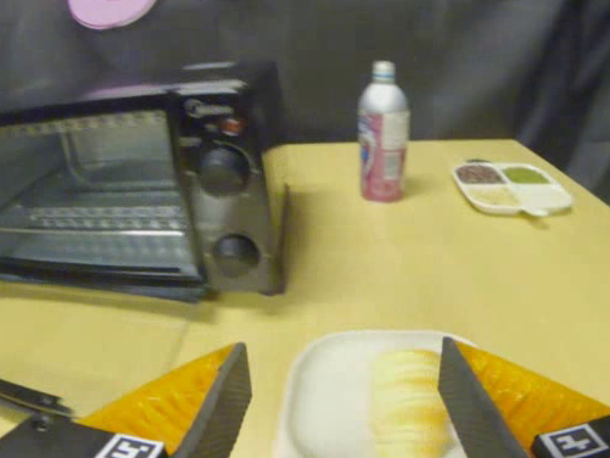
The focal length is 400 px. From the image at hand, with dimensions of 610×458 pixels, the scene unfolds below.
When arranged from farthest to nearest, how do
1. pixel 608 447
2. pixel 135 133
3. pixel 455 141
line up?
pixel 455 141 → pixel 135 133 → pixel 608 447

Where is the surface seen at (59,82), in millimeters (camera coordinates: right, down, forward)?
(-578, -361, 729)

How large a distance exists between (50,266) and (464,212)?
1.592 ft

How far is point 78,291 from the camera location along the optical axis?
1.175ft

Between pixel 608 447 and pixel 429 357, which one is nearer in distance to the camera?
pixel 608 447

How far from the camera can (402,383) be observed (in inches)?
9.12

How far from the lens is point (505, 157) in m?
0.643

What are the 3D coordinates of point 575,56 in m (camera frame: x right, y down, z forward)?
(0.559, -0.403, 0.616)

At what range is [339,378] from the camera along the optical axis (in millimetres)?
263

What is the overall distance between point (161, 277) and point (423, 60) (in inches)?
24.91

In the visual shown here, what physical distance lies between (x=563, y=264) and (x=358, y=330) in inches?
9.20

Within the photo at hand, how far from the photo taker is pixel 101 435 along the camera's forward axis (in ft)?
0.244

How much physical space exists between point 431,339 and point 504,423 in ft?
0.712

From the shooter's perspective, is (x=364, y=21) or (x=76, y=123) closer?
(x=76, y=123)

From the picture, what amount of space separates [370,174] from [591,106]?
24.23 inches

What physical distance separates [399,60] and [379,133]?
0.312 meters

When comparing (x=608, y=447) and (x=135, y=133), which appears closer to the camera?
(x=608, y=447)

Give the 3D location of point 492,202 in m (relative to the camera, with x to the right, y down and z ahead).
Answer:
(0.234, -0.034, 0.460)

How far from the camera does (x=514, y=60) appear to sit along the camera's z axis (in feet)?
2.059

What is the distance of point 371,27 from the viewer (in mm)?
639

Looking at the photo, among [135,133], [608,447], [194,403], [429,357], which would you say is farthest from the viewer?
[135,133]

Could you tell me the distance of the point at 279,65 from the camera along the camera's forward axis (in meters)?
0.692

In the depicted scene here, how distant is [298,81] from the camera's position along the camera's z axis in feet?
2.316
